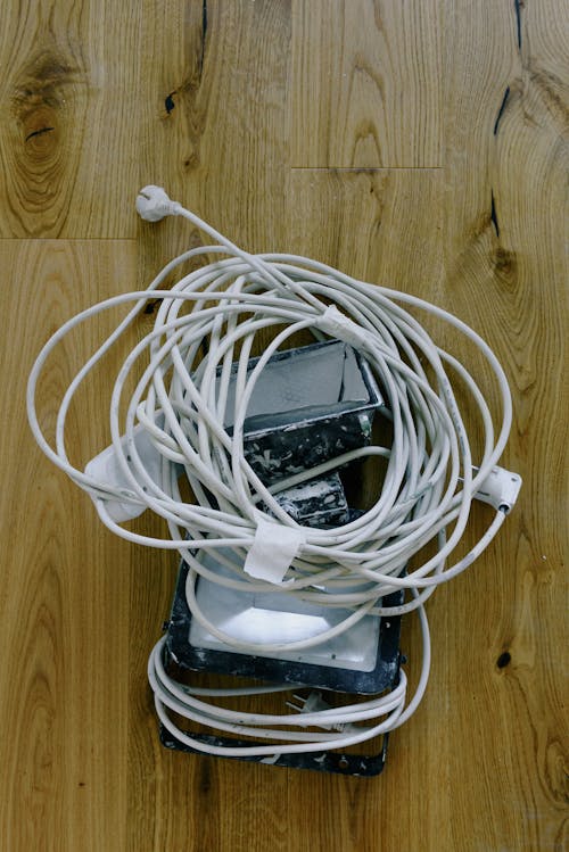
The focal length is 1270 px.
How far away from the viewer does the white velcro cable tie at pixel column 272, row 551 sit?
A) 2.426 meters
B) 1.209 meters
B)
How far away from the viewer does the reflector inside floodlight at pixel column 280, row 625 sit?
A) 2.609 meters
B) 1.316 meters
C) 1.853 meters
B)
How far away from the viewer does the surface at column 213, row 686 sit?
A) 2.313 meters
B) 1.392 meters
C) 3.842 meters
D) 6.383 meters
B)
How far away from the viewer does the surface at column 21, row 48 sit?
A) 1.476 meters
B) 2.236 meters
A)
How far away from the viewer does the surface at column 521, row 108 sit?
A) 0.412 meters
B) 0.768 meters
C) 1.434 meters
C)
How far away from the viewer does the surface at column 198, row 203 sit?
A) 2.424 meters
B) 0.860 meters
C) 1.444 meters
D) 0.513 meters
C)
